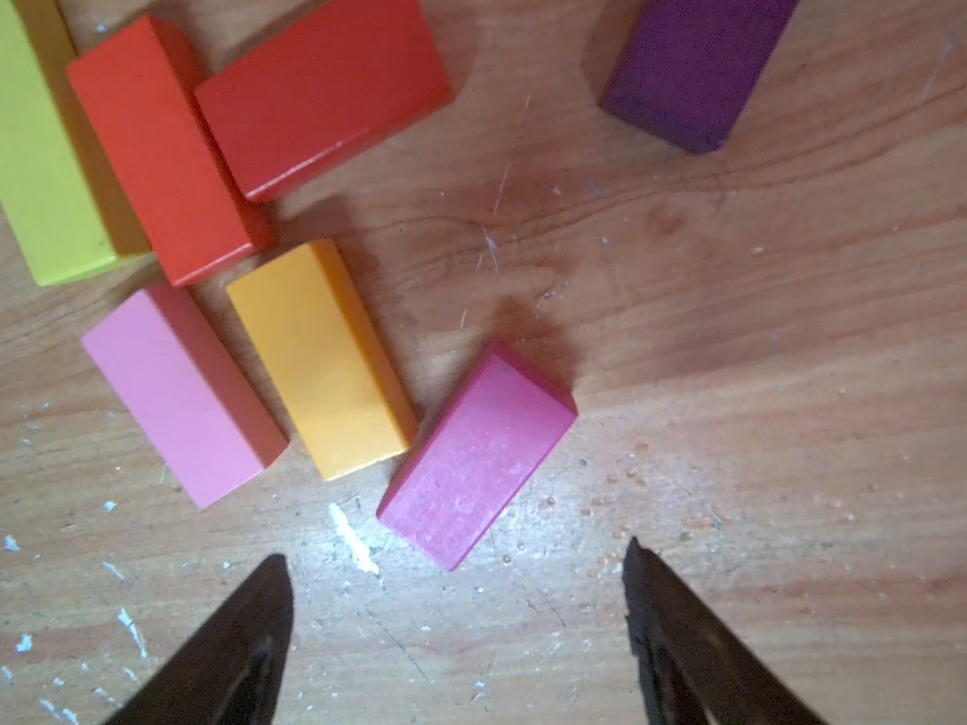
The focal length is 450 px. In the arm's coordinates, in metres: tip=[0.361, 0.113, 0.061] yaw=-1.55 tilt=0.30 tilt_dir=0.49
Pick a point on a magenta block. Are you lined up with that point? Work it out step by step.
Magenta block: pixel (510, 416)
Going straight down, the gripper lands at: (478, 489)
Error right in the picture ≈ 0.008 m
Error up in the picture ≈ 0.022 m
Picture right, in the arm's axes = (cos(yaw), sin(yaw)) = (cos(-1.55), sin(-1.55)) = (0.021, -1.000)
Picture up, in the arm's axes = (-sin(yaw), cos(yaw)) = (1.000, 0.021)
Move = error right · picture right + error up · picture up = 0.008 · (0.021, -1.000) + 0.022 · (1.000, 0.021) = (0.022, -0.008) m
Target = tip + move = (0.361, 0.113) + (0.022, -0.008) = (0.383, 0.105) m
Distance to move = √(0.022² + (-0.008)²) = 0.023 m
Lined up (within 0.02 m)? 0.023 ≥ 0.02, so no
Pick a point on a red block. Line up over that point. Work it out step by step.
Red block: pixel (346, 77)
Going straight down, the gripper lands at: (478, 489)
Error right in the picture ≈ -0.034 m
Error up in the picture ≈ 0.102 m
Picture right, in the arm's axes = (cos(yaw), sin(yaw)) = (cos(-1.55), sin(-1.55)) = (0.021, -1.000)
Picture up, in the arm's axes = (-sin(yaw), cos(yaw)) = (1.000, 0.021)
Move = error right · picture right + error up · picture up = -0.034 · (0.021, -1.000) + 0.102 · (1.000, 0.021) = (0.101, 0.036) m
Target = tip + move = (0.361, 0.113) + (0.101, 0.036) = (0.462, 0.149) m
Distance to move = √(0.101² + 0.036²) = 0.107 m
Lined up before the move (within 0.02 m)? 0.107 ≥ 0.02, so no
